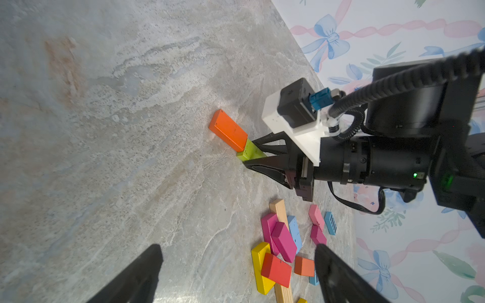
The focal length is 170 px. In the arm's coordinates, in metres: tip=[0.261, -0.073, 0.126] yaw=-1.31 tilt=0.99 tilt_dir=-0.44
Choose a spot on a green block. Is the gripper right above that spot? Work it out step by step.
Green block: at (251, 153)
Where the gripper would land: (160, 225)
Gap right in the image ≈ 0.125 m
Gap up in the image ≈ 0.090 m
Image right, in the arm's axes = (cos(yaw), sin(yaw)) = (cos(-1.31), sin(-1.31)) = (0.258, -0.966)
Image up, in the arm's axes = (-sin(yaw), cos(yaw)) = (0.966, 0.258)
Move = gap right * image right + gap up * image up = 0.125 * (0.258, -0.966) + 0.090 * (0.966, 0.258) = (0.119, -0.098) m
Target = tip + move = (0.261, -0.073) + (0.119, -0.098) = (0.380, -0.171) m
Distance to move = sqrt(0.119^2 + (-0.098)^2) = 0.154 m
Lined up (within 0.02 m)? 0.154 >= 0.02, so no
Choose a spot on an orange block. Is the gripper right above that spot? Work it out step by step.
Orange block: at (223, 125)
Where the gripper would land: (160, 225)
Gap right in the image ≈ 0.066 m
Gap up in the image ≈ 0.117 m
Image right, in the arm's axes = (cos(yaw), sin(yaw)) = (cos(-1.31), sin(-1.31)) = (0.258, -0.966)
Image up, in the arm's axes = (-sin(yaw), cos(yaw)) = (0.966, 0.258)
Move = gap right * image right + gap up * image up = 0.066 * (0.258, -0.966) + 0.117 * (0.966, 0.258) = (0.130, -0.034) m
Target = tip + move = (0.261, -0.073) + (0.130, -0.034) = (0.391, -0.107) m
Distance to move = sqrt(0.130^2 + (-0.034)^2) = 0.134 m
Lined up (within 0.02 m)? 0.134 >= 0.02, so no
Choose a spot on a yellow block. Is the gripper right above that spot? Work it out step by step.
Yellow block: at (265, 284)
Where the gripper would land: (160, 225)
Gap right in the image ≈ 0.155 m
Gap up in the image ≈ -0.093 m
Image right, in the arm's axes = (cos(yaw), sin(yaw)) = (cos(-1.31), sin(-1.31)) = (0.258, -0.966)
Image up, in the arm's axes = (-sin(yaw), cos(yaw)) = (0.966, 0.258)
Move = gap right * image right + gap up * image up = 0.155 * (0.258, -0.966) + (-0.093) * (0.966, 0.258) = (-0.050, -0.174) m
Target = tip + move = (0.261, -0.073) + (-0.050, -0.174) = (0.211, -0.247) m
Distance to move = sqrt((-0.050)^2 + (-0.174)^2) = 0.181 m
Lined up (within 0.02 m)? 0.181 >= 0.02, so no
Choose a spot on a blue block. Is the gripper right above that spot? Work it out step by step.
Blue block: at (292, 220)
Where the gripper would land: (160, 225)
Gap right in the image ≈ 0.247 m
Gap up in the image ≈ -0.016 m, after correcting for the viewing angle (in raw pixels, the point is above the landing spot)
Image right, in the arm's axes = (cos(yaw), sin(yaw)) = (cos(-1.31), sin(-1.31)) = (0.258, -0.966)
Image up, in the arm's axes = (-sin(yaw), cos(yaw)) = (0.966, 0.258)
Move = gap right * image right + gap up * image up = 0.247 * (0.258, -0.966) + (-0.016) * (0.966, 0.258) = (0.048, -0.243) m
Target = tip + move = (0.261, -0.073) + (0.048, -0.243) = (0.309, -0.316) m
Distance to move = sqrt(0.048^2 + (-0.243)^2) = 0.248 m
Lined up (within 0.02 m)? 0.248 >= 0.02, so no
